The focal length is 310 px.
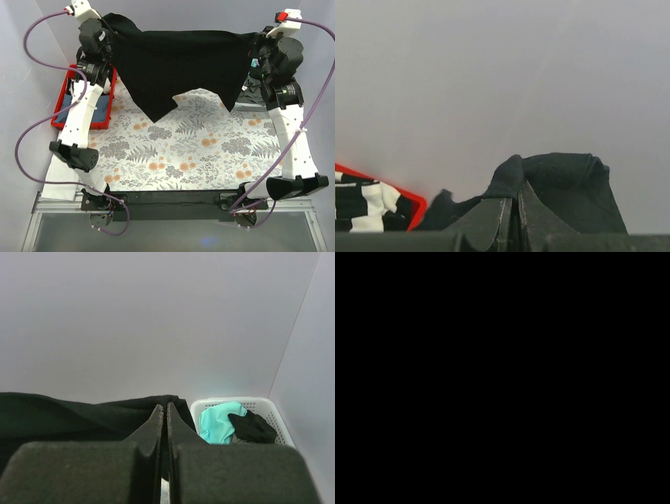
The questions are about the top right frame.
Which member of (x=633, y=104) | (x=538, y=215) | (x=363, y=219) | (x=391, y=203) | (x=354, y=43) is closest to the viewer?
(x=538, y=215)

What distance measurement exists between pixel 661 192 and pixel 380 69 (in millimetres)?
487

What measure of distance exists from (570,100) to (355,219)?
1.402ft

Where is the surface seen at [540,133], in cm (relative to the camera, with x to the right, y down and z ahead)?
(6.0, 1.2, 47.5)

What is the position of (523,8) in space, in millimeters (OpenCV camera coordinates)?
(26, -143, 382)

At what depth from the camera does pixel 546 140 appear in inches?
18.86

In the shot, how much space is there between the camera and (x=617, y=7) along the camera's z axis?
1.170ft

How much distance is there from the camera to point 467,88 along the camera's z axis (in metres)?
0.459

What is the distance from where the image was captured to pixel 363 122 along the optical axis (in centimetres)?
54.5

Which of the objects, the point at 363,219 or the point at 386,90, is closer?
the point at 386,90

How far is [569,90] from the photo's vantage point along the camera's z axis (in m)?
0.425

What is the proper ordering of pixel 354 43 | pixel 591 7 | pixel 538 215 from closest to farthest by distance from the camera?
1. pixel 538 215
2. pixel 591 7
3. pixel 354 43

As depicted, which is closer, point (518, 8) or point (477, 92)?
point (518, 8)

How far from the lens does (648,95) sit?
403 millimetres

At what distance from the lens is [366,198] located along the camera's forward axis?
1.917 ft

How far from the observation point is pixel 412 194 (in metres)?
0.626

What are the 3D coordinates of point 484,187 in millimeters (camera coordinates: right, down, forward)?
(-33, 115, 573)

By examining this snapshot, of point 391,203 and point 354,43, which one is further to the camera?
point 391,203

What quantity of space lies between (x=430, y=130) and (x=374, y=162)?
0.547 feet

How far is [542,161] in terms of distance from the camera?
14.9 centimetres

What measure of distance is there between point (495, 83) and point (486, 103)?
3.6 centimetres

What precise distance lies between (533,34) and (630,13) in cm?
11.9

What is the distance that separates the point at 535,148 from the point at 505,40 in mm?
179
